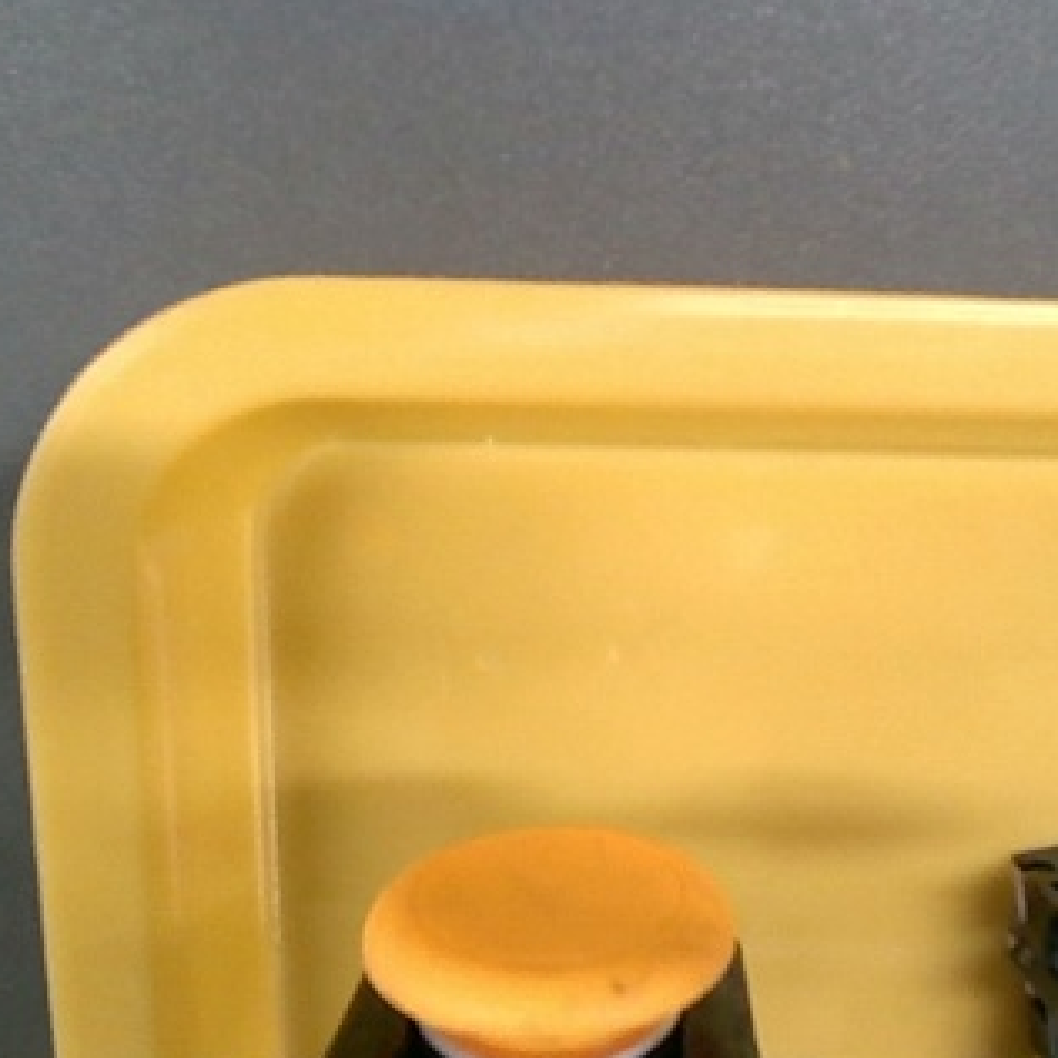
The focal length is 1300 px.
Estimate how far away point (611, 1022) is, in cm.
12.4
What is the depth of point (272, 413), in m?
0.160
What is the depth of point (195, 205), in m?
0.180
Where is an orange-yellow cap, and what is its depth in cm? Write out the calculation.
Position in the image: (550, 949)
Edges: (363, 949), (734, 949)
Size in the image = 734 − 363 = 371 px
Actual size ≈ 3.9 cm
Distance = focal length × actual size / size in the image = 1300 × 3.9 / 371 = 13.7 cm
